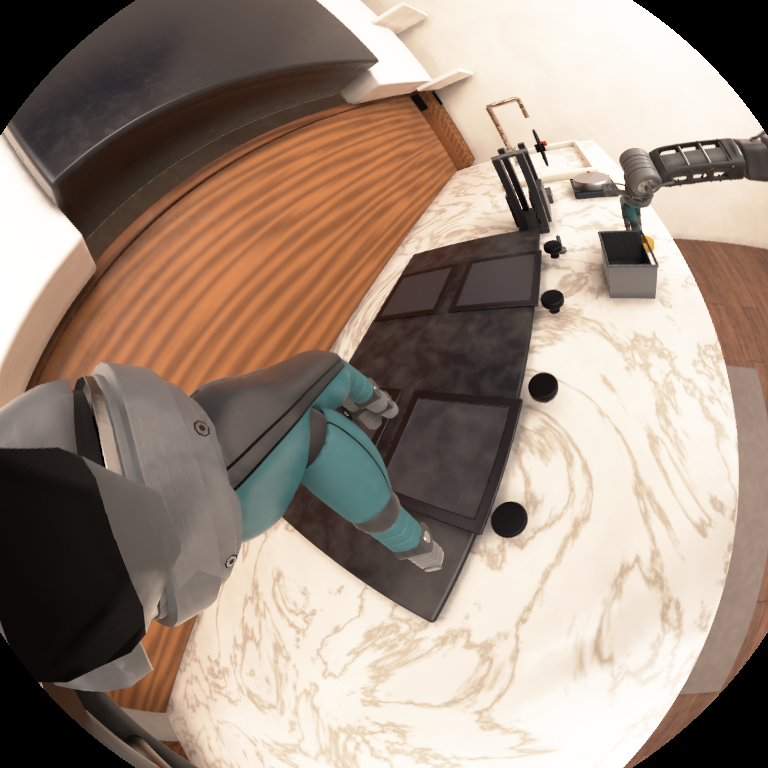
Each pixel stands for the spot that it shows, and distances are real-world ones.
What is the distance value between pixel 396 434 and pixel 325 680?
511 millimetres

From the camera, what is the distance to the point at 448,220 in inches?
40.59

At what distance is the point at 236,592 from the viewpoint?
0.51 m

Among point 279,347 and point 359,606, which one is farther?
point 279,347

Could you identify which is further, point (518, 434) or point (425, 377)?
point (425, 377)

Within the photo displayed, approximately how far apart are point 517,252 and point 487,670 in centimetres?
87.2

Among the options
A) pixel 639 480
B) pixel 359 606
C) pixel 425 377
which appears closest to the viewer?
pixel 639 480

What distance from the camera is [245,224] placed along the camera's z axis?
635 millimetres

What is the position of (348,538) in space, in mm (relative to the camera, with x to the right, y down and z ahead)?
(-63, 276, 437)

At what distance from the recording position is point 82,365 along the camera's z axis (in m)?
0.36

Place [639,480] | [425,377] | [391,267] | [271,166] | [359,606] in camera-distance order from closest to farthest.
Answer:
1. [639,480]
2. [359,606]
3. [425,377]
4. [271,166]
5. [391,267]

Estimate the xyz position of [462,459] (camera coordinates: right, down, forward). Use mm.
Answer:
(122, 118, 407)

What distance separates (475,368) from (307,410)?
1.511 feet

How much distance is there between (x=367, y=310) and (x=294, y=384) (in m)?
0.87

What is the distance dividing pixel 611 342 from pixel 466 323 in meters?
0.31

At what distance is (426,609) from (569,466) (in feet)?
0.94

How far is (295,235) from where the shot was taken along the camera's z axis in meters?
0.76

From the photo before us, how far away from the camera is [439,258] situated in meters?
0.82

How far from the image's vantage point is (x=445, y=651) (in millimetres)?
249

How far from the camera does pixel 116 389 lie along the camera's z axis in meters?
0.03

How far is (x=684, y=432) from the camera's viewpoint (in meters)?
0.22

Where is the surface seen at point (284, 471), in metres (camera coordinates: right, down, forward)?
(-0.026, 0.023, 0.066)

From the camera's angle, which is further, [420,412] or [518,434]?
[420,412]
